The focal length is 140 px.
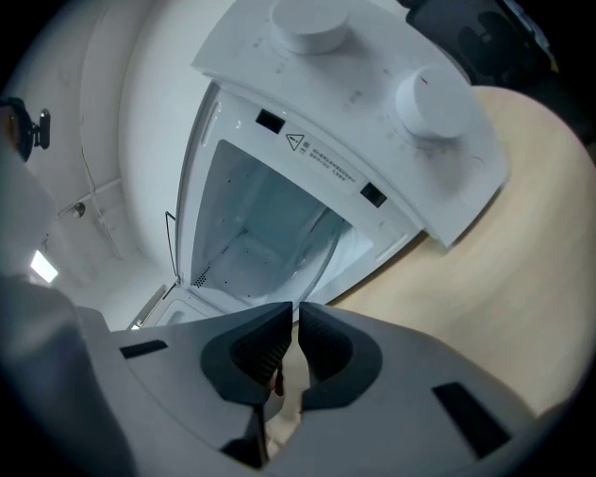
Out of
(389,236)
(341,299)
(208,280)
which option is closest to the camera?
(389,236)

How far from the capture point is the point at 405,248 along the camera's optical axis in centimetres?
14.1

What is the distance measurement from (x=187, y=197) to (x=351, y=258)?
0.664 ft

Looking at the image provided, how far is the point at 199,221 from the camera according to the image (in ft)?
0.519

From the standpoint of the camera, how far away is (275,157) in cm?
10.4

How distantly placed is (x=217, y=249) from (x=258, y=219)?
0.531 feet

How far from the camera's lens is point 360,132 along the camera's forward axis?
0.062 metres

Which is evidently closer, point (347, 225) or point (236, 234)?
point (347, 225)

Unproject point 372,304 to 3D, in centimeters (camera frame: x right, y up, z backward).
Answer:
(8.7, -7.8, -14.9)

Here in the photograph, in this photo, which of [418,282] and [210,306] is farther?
[210,306]

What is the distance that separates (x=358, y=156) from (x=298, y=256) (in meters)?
0.325

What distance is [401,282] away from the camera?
0.423 feet

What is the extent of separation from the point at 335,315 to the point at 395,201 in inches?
3.89

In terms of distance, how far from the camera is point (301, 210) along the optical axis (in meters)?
0.407

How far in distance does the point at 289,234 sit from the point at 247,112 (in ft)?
1.242

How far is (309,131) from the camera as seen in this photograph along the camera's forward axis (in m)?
0.086

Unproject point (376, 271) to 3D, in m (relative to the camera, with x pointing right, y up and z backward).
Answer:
(0.101, -0.043, -0.167)

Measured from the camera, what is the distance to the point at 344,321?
0.074 m

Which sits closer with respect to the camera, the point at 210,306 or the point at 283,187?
the point at 210,306

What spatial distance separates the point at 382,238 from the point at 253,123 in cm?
15.3

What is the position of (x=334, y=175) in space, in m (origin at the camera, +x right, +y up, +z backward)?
(0.028, 0.049, -0.104)

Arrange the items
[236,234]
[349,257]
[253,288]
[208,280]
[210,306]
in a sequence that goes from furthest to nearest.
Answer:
1. [236,234]
2. [253,288]
3. [208,280]
4. [210,306]
5. [349,257]

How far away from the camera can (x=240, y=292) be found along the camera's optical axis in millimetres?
316
